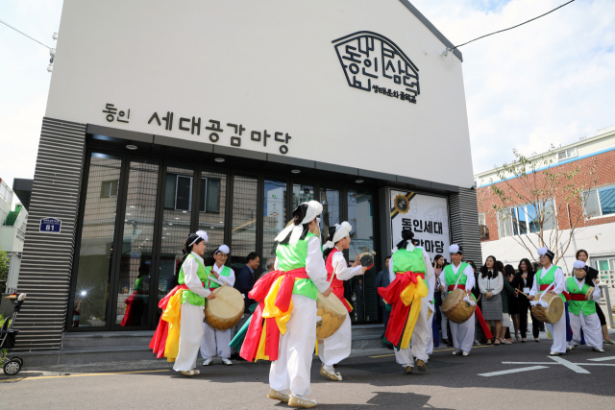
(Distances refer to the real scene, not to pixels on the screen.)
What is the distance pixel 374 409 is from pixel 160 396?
7.05 ft

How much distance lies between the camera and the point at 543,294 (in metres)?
7.39

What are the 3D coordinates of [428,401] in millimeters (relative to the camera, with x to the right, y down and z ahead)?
(1143, 1866, 3961)

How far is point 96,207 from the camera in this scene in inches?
293

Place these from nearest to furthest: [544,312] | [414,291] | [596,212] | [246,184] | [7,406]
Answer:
[7,406], [414,291], [544,312], [246,184], [596,212]

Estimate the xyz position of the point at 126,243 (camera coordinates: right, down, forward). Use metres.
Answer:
(-3.27, 0.69, 7.55)

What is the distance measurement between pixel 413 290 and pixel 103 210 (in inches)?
217

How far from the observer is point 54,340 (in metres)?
6.18

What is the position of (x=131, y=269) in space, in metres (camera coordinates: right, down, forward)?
(-3.16, 1.16, 7.50)

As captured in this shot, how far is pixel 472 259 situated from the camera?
10.9m

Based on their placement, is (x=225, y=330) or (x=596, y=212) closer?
(x=225, y=330)

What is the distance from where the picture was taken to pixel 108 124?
23.7ft

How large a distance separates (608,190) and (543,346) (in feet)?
37.6

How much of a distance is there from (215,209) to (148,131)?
6.58 ft

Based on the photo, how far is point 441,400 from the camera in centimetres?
400

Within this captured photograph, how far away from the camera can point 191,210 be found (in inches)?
325

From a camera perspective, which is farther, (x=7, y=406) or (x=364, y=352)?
(x=364, y=352)

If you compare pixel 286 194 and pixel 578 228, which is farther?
pixel 578 228

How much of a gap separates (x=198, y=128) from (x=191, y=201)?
145 centimetres

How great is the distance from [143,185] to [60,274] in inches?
88.1

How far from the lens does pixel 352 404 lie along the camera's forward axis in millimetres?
3898

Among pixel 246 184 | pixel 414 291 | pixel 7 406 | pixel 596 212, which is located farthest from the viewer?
pixel 596 212

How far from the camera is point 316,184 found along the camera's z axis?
984cm
